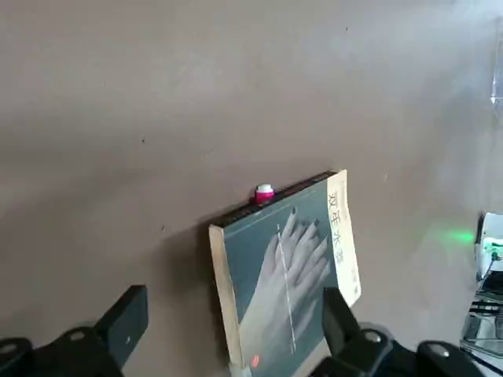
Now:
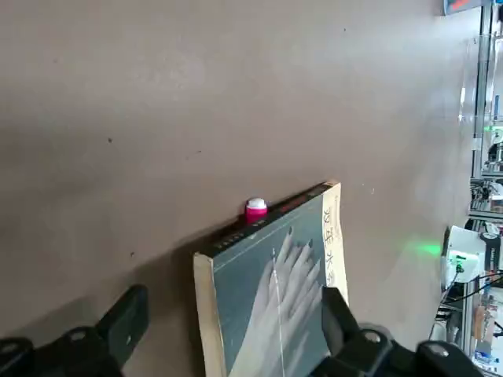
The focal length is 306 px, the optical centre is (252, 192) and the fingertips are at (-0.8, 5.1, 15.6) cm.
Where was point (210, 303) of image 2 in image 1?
[223, 266]
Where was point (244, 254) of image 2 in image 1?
[251, 226]
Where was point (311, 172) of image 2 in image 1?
[317, 161]
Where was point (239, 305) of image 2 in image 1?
[248, 269]
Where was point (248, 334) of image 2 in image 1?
[257, 293]
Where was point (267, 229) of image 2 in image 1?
[272, 208]
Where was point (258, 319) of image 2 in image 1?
[266, 282]
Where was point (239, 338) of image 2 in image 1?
[249, 295]
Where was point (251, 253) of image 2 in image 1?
[258, 226]
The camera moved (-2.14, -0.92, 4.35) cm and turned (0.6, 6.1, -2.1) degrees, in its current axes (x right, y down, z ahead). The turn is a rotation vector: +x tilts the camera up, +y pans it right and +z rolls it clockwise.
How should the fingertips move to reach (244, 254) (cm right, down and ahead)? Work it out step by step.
In image 1: (251, 226)
Lens distortion: small
Without the rotation = (251, 226) rotated by (-0.6, -6.1, 2.1) degrees = (217, 229)
Shift in x = 217 - 244 = -27 px
Pixels from centre = 217 - 252 = -35 px
Depth = (focal length * move right - pixels from centre * move ahead) / shift = (306 * (-2.14) - (-35) * 4.35) / (-27) = (-654.84 - (-152.25)) / (-27) = -502.59 / (-27) = 18.6 cm
Right of the camera = (x - centre x) * depth / focal length = (244 - 252) * 18.6 / 306 = -0.5 cm
Down from the camera = (y - centre y) * depth / focal length = (254 - 192) * 18.6 / 306 = 3.8 cm
Offset = (right, down, depth) - fingertips = (-0.5, 3.8, 18.6) - (-0.8, 5.1, 15.6) = (0.3, -1.3, 3.0) cm
Is that point where the fingertips would close? no
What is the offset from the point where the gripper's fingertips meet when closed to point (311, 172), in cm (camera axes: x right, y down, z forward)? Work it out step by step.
In image 1: (317, 161)
Lens distortion: small
Without the rotation = (317, 161) rotated by (-0.6, -6.1, 2.1) degrees = (285, 166)
Shift in x = 285 - 311 = -26 px
Pixels from centre = 285 - 252 = 33 px
Depth = (focal length * move right - pixels from centre * move ahead) / shift = (306 * (-2.14) - 33 * 4.35) / (-26) = (-654.84 - 143.55) / (-26) = -798.39 / (-26) = 30.7 cm
Right of the camera = (x - centre x) * depth / focal length = (311 - 252) * 30.7 / 306 = 5.9 cm
Down from the camera = (y - centre y) * depth / focal length = (172 - 192) * 30.7 / 306 = -2.0 cm
Offset = (right, down, depth) - fingertips = (5.9, -2.0, 30.7) - (-0.8, 5.1, 15.6) = (6.7, -7.1, 15.1) cm
Is that point where the fingertips would close? no
